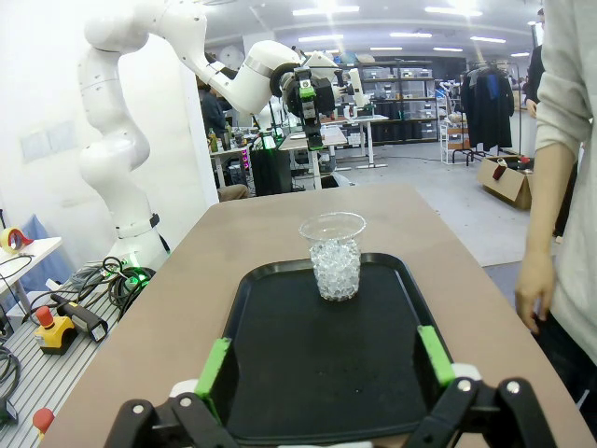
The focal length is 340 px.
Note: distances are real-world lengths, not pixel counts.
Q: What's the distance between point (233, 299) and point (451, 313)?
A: about 0.31 metres
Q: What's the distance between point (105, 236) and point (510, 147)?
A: about 4.53 metres
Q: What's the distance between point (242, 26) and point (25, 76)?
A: about 4.23 metres
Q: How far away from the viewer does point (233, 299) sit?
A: about 0.51 metres
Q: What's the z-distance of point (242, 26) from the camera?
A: about 4.98 metres
